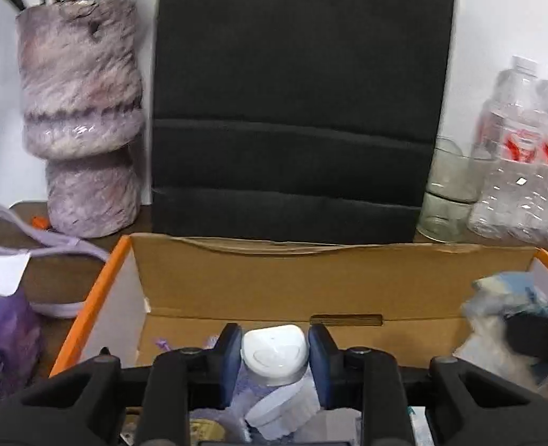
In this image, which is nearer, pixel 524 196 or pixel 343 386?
pixel 343 386

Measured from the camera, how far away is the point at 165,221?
1.209ft

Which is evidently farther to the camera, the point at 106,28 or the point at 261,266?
the point at 106,28

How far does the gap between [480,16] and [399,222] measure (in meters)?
0.274

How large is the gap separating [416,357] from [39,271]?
0.342 meters

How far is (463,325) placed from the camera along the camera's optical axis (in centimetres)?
30.1

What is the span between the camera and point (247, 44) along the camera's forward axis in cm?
30.8

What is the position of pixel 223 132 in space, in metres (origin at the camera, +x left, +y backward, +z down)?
(0.044, -0.338, -0.079)

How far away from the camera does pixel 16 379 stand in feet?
0.649

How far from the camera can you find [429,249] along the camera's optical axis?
27.4cm

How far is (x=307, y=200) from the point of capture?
364mm

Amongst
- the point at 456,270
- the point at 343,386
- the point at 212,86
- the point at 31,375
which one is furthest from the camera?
the point at 212,86

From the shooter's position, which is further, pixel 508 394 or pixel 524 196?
pixel 524 196

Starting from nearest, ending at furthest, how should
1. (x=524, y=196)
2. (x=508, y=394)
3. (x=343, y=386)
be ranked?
(x=508, y=394) < (x=343, y=386) < (x=524, y=196)

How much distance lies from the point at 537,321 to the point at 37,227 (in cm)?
45.9

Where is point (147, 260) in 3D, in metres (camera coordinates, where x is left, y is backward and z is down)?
(0.089, -0.270, 0.026)

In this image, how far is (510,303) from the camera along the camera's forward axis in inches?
5.94

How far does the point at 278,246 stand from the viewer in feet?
0.894

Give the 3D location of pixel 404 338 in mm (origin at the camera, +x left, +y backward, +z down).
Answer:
(-102, -289, 89)

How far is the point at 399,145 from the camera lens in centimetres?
33.5

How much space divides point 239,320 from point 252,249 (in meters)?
0.065

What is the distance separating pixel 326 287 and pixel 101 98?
25.6 centimetres

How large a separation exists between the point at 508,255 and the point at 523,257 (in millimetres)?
19
